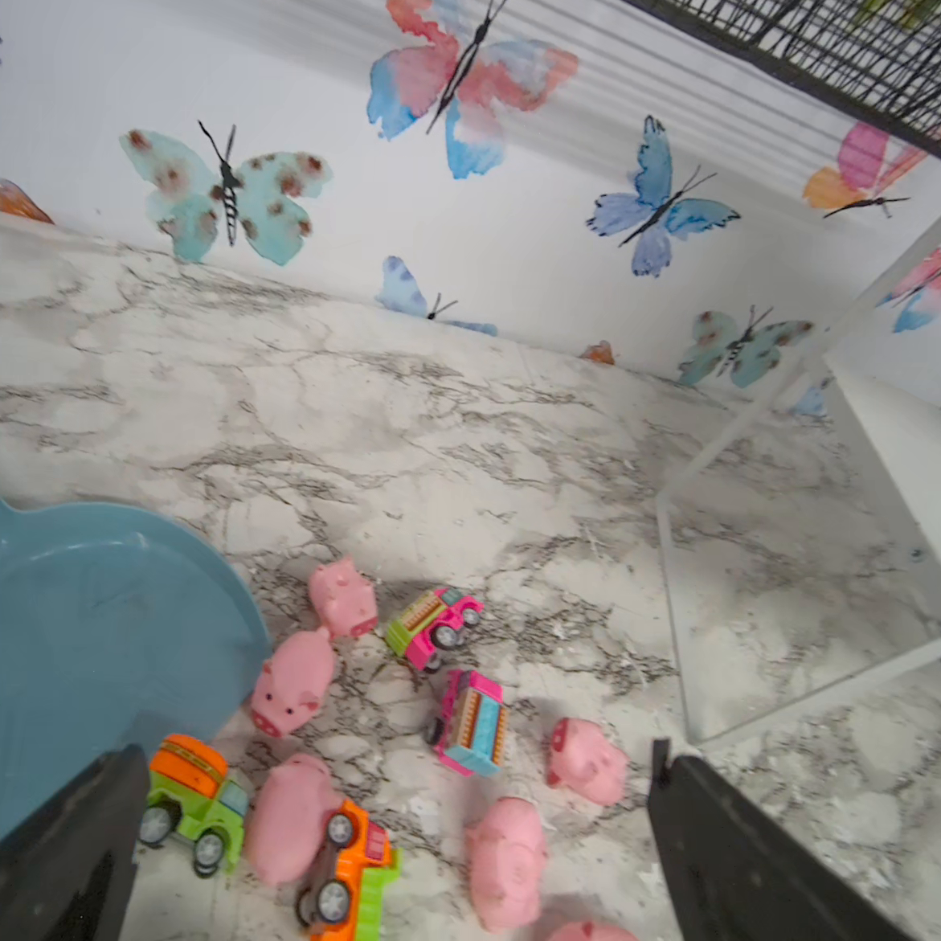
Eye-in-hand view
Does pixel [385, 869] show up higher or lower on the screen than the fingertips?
lower

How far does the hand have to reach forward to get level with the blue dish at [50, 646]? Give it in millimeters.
approximately 121mm

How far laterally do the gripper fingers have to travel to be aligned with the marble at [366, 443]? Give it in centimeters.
left 2.1cm

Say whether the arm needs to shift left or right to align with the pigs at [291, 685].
left

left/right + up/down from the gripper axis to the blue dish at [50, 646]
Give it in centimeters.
left 15.6cm / down 8.9cm

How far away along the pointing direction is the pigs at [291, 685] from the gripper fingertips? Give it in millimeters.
approximately 118mm

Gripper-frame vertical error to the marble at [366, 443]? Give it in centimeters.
down 7.5cm

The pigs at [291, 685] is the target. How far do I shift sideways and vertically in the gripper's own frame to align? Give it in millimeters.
left 48mm / down 108mm

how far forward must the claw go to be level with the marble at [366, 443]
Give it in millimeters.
approximately 296mm

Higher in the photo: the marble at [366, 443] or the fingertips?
the marble at [366, 443]

